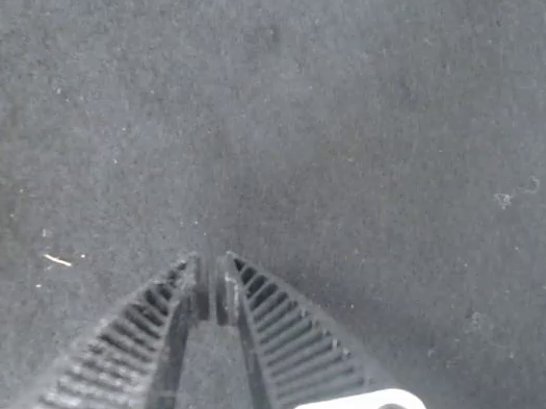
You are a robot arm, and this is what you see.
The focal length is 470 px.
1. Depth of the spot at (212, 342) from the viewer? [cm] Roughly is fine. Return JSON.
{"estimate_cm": 14}
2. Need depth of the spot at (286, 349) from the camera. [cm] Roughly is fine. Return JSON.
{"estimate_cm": 9}
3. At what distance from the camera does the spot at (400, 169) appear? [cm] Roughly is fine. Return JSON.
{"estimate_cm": 14}
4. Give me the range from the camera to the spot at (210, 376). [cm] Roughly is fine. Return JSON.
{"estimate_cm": 14}
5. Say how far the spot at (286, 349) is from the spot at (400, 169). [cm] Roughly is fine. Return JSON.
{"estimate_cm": 7}
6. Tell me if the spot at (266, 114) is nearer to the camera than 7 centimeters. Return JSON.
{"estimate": false}
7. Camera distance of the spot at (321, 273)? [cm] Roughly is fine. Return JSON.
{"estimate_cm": 14}
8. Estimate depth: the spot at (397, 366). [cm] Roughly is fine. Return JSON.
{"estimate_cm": 14}
